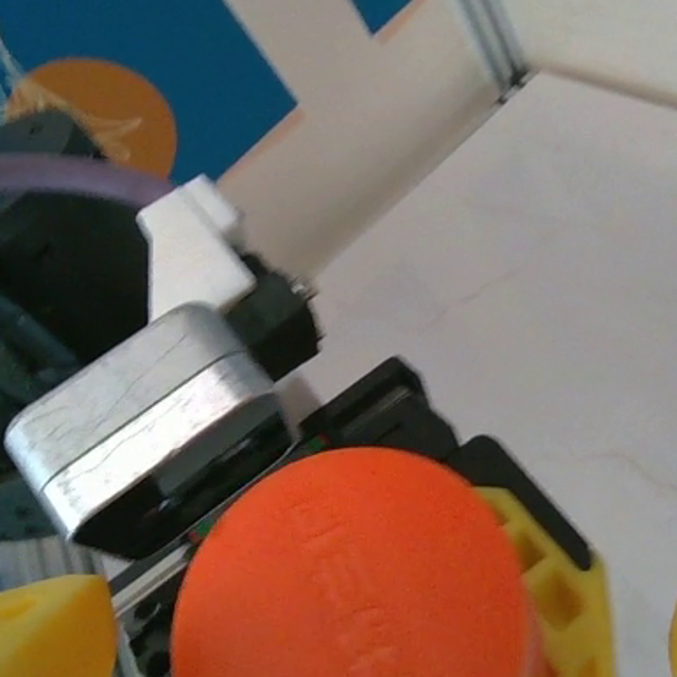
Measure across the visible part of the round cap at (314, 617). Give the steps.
Physical size ≈ 4.8 cm
Opposite edges: (175, 617), (533, 617)
Size in the image = 533 - 175 = 358 px
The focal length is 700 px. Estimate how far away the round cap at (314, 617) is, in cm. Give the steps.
Depth = focal length × physical size / size in the image = 700 × 4.8 / 358 = 9.4 cm
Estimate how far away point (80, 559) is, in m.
0.696
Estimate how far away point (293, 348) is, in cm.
13.9
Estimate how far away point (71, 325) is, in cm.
19.2
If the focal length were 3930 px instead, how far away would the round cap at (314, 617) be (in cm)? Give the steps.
Depth = focal length × physical size / size in the image = 3930 × 4.8 / 358 = 52.7 cm
